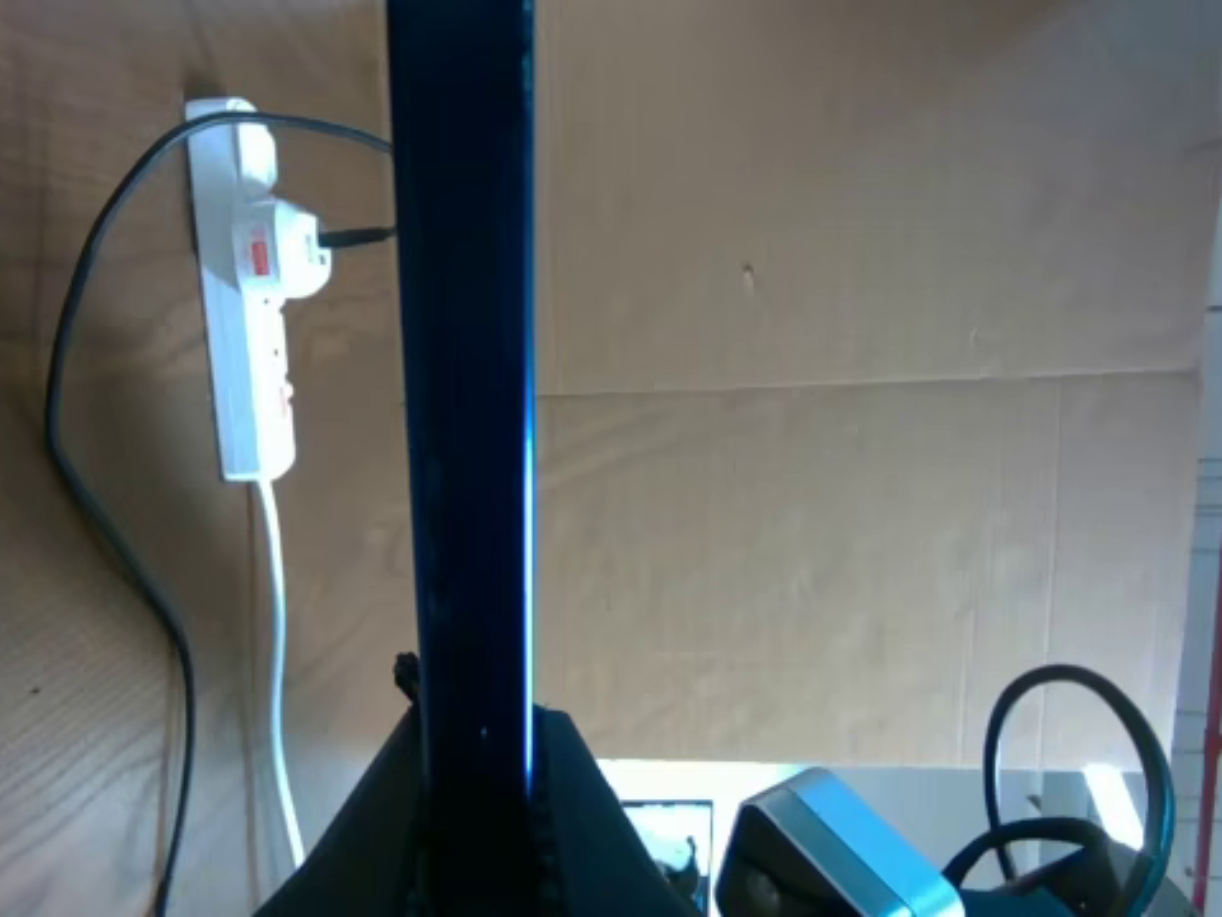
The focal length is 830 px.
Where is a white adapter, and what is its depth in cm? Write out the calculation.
Position in the image: (263, 255)
Edges: (250, 125), (286, 469)
Span in pixels = sqrt((286 - 250)^2 + (469 - 125)^2) = 346 px
Actual span: about 19.3 cm
Distance = focal length * actual span / span in pixels = 830 * 19.3 / 346 = 46.3 cm
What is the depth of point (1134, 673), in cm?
84.1
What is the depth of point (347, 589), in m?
0.706
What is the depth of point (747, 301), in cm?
84.5
